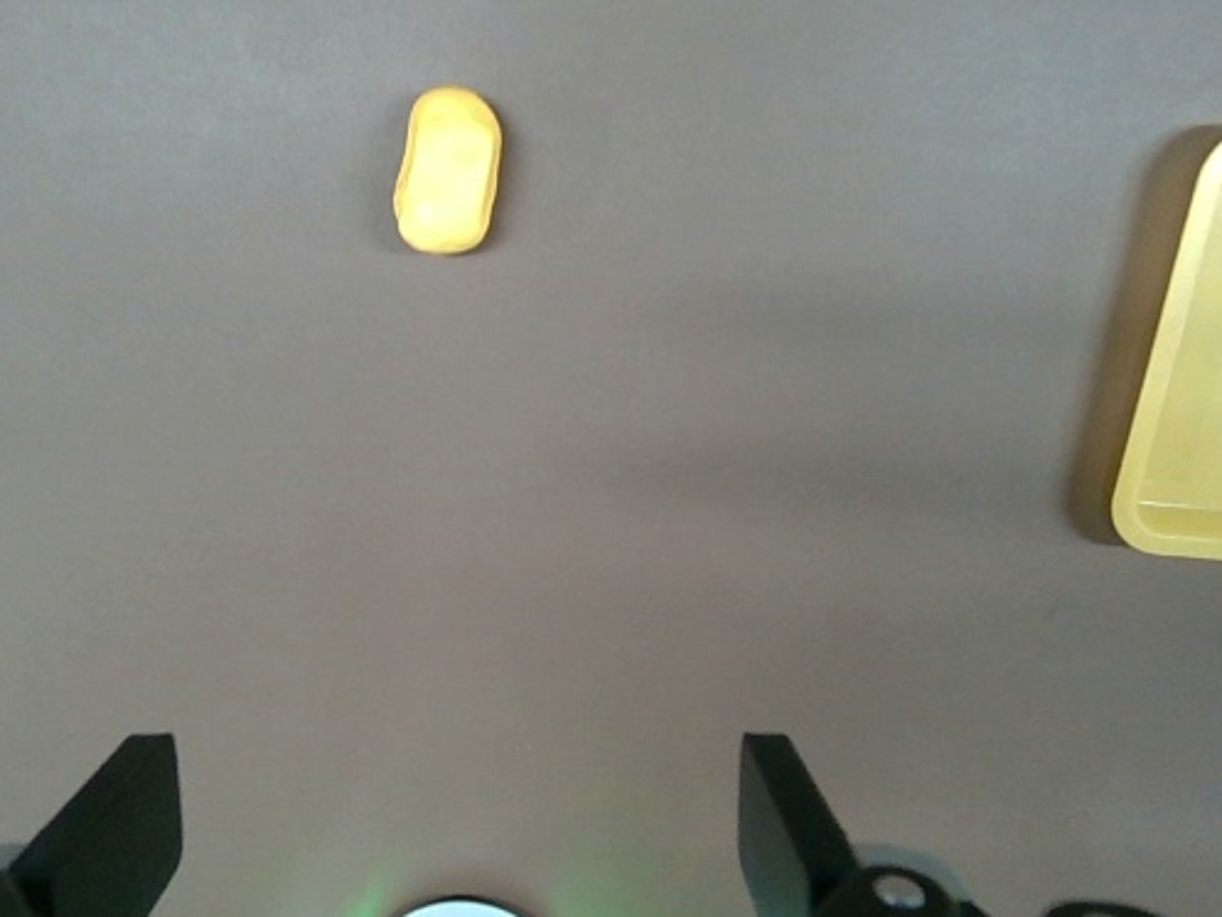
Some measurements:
the pale-yellow potato near (x=453, y=175) aperture needed: 57 mm.
true length of the pale-yellow potato near (x=453, y=175): 94 mm.
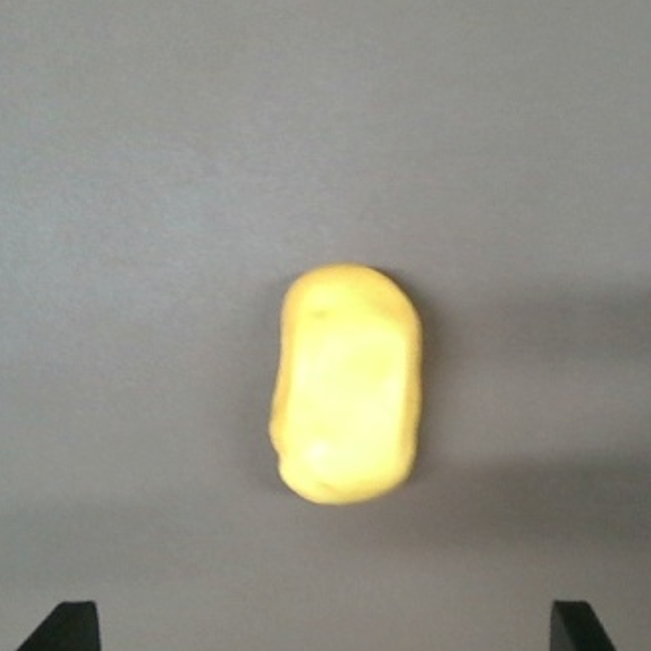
the potato near (x=348, y=383) aperture needed: 53 mm.
true length of the potato near (x=348, y=383): 90 mm.
